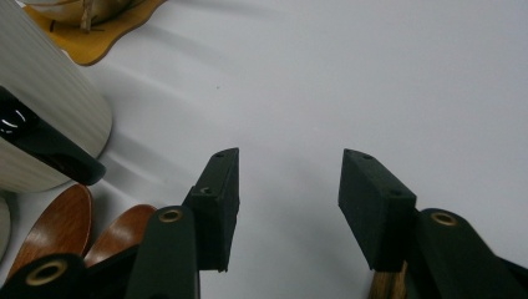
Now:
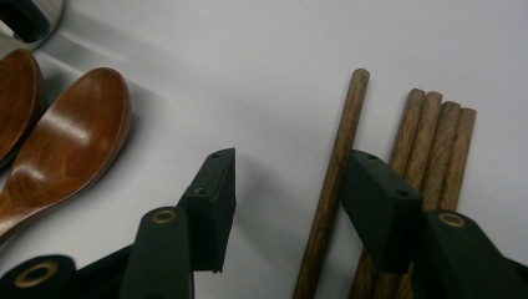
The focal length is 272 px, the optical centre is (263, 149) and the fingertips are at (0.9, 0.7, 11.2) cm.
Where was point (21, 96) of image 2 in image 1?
[76, 221]
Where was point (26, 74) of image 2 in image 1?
[82, 204]
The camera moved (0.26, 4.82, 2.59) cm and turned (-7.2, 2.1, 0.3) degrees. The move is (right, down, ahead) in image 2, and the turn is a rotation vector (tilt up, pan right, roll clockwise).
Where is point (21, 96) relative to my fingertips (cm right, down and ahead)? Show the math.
In image 1: (76, 221)
Lens distortion: small
Corrected for the turn = (76, 221) rotated by (7.2, -2.1, -0.3) degrees = (66, 188)
Shift in y = 188 - 96 = 92 px
Pixels from centre = 188 - 149 = 39 px
Depth = (focal length × move down - pixels from centre × move ahead) / shift = (272 × 4.82 - 39 × 2.59) / 92 = (1311.04 - 101.01) / 92 = 1210.03 / 92 = 13.2 cm
Right of the camera ≈ -11.9 cm
Down from the camera ≈ -2.6 cm
From the fingertips = (right, down, depth) - fingertips = (-11.9, -2.6, 13.2) - (0.9, 0.7, 11.2) = (-12.8, -3.3, 2.0) cm
Between the fingers? no
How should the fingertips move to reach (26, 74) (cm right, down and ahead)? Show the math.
In image 1: (82, 204)
Lens distortion: small
Corrected for the turn = (82, 204) rotated by (7.2, -2.1, -0.3) degrees = (71, 171)
Shift in y = 171 - 74 = 97 px
Pixels from centre = 171 - 149 = 22 px
Depth = (focal length × move down - pixels from centre × move ahead) / shift = (272 × 4.82 - 22 × 2.59) / 97 = (1311.04 - 56.98) / 97 = 1254.06 / 97 = 12.9 cm
Right of the camera ≈ -11.4 cm
Down from the camera ≈ -3.6 cm
From the fingertips = (right, down, depth) - fingertips = (-11.4, -3.6, 12.9) - (0.9, 0.7, 11.2) = (-12.3, -4.3, 1.7) cm
Between the fingers? no
